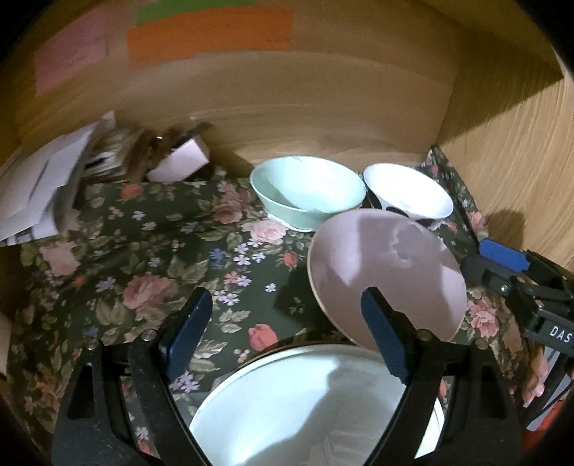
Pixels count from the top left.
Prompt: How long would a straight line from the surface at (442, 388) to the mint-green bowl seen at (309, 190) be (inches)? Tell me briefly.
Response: Estimated: 12.3 inches.

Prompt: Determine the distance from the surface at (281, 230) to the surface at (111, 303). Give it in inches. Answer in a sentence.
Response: I get 8.9 inches.

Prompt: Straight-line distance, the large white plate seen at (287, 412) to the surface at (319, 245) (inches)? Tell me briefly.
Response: Looks like 5.8 inches.

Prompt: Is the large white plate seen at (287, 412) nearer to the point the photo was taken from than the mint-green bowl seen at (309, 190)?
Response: Yes.

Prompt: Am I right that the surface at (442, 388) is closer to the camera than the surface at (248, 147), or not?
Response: Yes.

